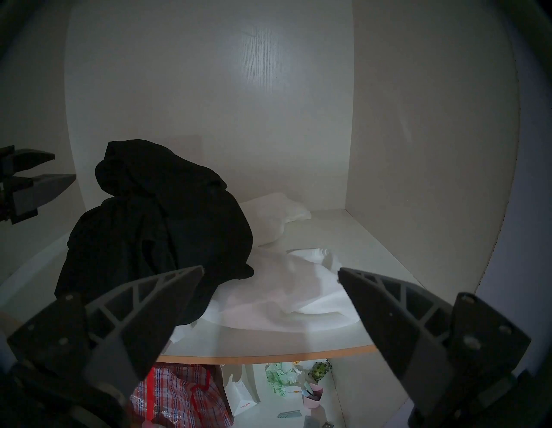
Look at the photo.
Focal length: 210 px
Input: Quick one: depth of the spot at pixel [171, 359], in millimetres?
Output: I'd say 246 mm.
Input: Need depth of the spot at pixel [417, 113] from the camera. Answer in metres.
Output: The camera is 0.354 m from the spot at pixel [417, 113].
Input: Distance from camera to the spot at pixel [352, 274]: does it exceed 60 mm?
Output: yes
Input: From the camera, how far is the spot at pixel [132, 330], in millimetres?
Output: I'd estimate 60 mm.
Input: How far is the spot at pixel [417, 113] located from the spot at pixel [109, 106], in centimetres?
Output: Straight line: 83.5 cm.
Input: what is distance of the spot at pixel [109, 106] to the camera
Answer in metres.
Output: The camera is 0.576 m from the spot at pixel [109, 106].
